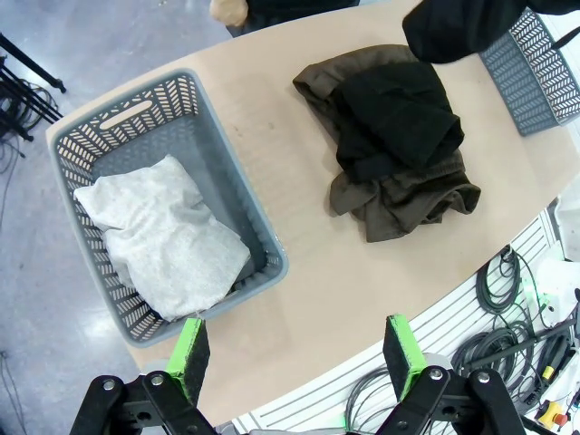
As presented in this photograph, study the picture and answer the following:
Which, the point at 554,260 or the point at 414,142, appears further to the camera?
the point at 554,260

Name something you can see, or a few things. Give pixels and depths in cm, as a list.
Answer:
- empty grey basket (544, 76): 63.5 cm
- dark brown fleece (399, 207): 50.6 cm

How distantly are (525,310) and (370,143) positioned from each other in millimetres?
735

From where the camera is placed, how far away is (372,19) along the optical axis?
1.928 ft

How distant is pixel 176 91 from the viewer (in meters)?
0.422

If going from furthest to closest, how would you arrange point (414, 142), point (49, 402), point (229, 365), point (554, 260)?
point (49, 402) > point (554, 260) > point (229, 365) > point (414, 142)

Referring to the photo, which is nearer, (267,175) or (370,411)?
(267,175)

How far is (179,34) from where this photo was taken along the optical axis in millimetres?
1417

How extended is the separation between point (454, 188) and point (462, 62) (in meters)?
0.363

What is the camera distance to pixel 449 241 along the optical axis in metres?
0.564

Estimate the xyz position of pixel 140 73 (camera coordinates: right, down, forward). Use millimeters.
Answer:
(-716, -702, 1360)

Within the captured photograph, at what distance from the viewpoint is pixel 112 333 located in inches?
48.78

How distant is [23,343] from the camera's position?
114.8 centimetres

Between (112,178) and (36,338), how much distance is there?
139.0 cm

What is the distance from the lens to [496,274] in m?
0.732

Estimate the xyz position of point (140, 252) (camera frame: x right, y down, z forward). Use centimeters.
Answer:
(-17.5, 3.9, 35.9)

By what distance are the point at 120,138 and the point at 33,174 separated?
1235 millimetres

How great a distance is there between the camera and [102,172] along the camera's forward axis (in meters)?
0.470
